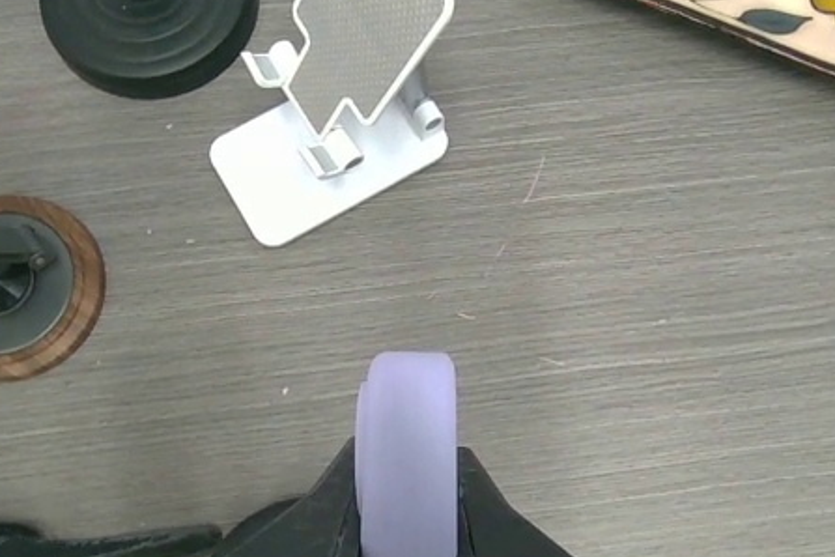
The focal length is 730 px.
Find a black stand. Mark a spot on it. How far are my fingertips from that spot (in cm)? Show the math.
Where the fingertips would meet: at (409, 463), depth ≈ 14.9 cm
Black stand: at (148, 10), depth ≈ 36.5 cm
Forward = object depth − fingertip depth = 36.5 − 14.9 = 21.6 cm
Right of the fingertips ≈ -13.6 cm
Down from the fingertips ≈ -20.1 cm
Distance = √(forward² + right² + down²) = √(21.6² + (-13.6)² + (-20.1)²) = 32.5 cm
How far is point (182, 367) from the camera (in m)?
0.353
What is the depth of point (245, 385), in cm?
35.2
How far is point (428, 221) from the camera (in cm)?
36.8
